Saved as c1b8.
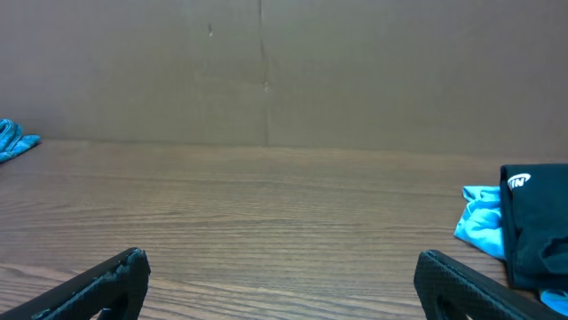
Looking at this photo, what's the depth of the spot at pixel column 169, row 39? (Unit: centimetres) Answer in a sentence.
That's 57.4 cm.
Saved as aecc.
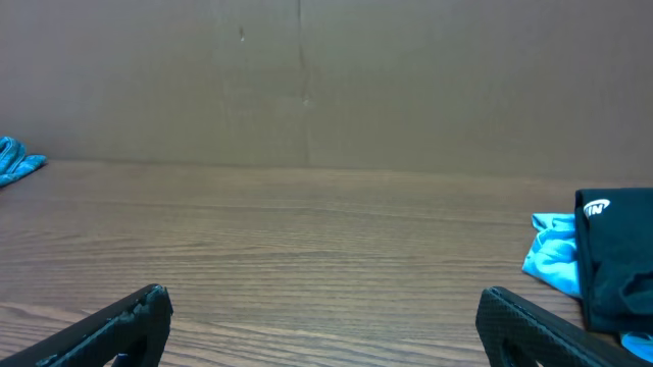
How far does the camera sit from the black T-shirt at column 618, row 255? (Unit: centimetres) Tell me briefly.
29.5 cm from the camera.
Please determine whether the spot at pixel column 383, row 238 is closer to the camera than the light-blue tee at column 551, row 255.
No.
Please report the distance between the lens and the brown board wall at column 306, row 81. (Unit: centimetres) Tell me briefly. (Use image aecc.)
Around 57.7 cm.
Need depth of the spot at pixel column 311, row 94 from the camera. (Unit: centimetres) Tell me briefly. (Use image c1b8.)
Depth: 58.4 cm.
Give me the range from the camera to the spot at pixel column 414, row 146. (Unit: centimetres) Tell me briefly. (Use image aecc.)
Roughly 60.0 cm from the viewpoint.
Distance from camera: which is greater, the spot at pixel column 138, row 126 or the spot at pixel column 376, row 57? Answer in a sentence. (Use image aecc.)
The spot at pixel column 138, row 126 is further.
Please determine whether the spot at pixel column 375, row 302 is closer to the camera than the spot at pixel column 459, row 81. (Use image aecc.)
Yes.
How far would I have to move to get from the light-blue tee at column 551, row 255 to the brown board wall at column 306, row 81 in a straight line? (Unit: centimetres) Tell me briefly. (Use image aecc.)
Best guess: 43.7 cm.
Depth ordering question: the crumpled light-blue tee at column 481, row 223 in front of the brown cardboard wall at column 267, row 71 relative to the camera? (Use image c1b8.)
Yes.
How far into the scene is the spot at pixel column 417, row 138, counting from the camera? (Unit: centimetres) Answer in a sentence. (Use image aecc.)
It's about 59.2 cm away.
